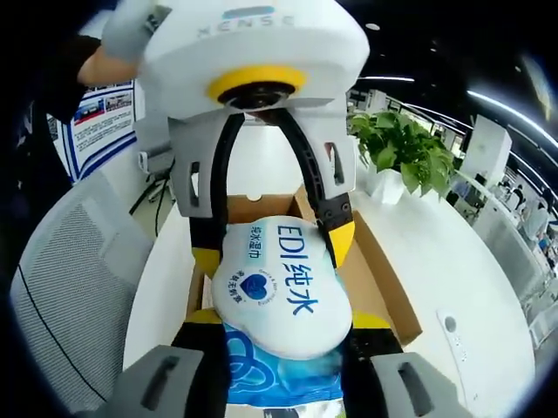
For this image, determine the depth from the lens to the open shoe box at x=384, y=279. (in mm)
286 millimeters
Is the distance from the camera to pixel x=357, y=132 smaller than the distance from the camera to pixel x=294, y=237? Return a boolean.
False
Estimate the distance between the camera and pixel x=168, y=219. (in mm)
386 millimeters
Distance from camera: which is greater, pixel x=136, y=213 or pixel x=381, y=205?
Pixel x=136, y=213
